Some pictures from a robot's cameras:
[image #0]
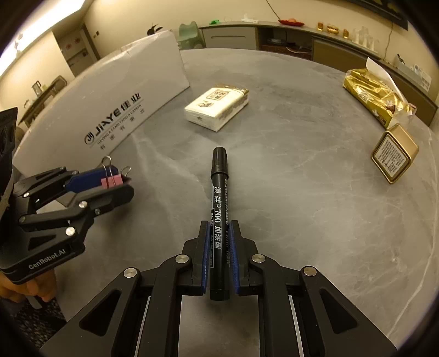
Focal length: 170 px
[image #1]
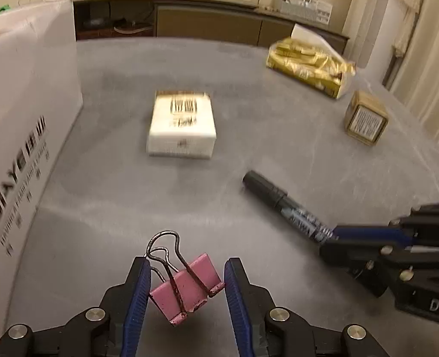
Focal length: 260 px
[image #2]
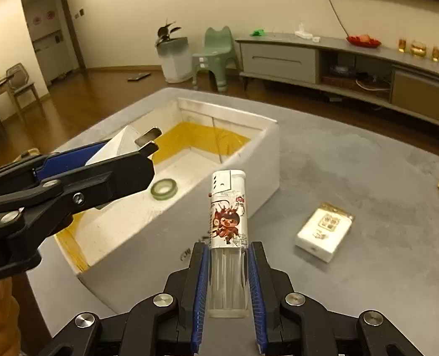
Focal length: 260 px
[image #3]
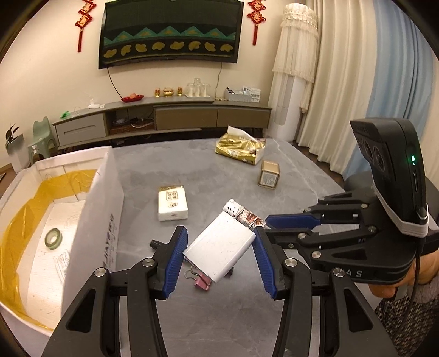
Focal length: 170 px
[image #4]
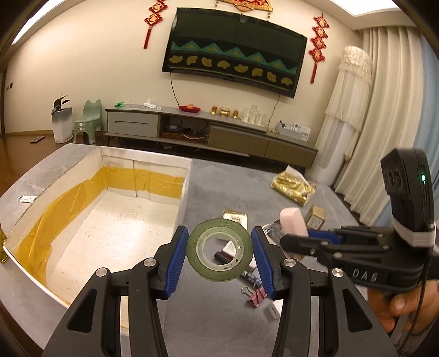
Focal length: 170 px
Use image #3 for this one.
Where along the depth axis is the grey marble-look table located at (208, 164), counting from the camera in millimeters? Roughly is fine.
I'd estimate 464 millimeters.

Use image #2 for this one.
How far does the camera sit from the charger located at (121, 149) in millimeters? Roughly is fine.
It's about 121 millimeters away.

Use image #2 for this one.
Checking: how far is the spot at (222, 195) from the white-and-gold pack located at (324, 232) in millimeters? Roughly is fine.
Close to 214 millimeters.

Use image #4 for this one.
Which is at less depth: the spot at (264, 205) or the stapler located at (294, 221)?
The closer one is the stapler located at (294, 221).

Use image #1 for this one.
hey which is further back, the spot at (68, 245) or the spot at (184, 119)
I think the spot at (184, 119).

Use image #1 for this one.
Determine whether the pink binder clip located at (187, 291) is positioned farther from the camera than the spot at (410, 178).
no

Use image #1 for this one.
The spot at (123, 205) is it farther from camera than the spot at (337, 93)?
no

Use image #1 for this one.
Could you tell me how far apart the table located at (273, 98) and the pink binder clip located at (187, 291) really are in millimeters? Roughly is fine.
I get 279 millimeters.

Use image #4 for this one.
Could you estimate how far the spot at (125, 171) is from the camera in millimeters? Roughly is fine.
Its depth is about 334 millimeters.

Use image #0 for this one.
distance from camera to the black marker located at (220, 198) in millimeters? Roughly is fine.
It's roughly 132 millimeters from the lens.

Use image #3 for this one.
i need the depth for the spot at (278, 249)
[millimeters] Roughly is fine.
Looks like 92 millimeters.

